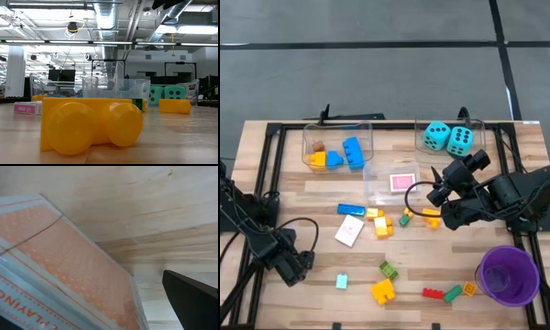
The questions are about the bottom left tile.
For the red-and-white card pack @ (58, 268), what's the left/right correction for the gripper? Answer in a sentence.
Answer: Compared with the fingertips, the red-and-white card pack @ (58, 268) sits off to the side by 2.7cm left.
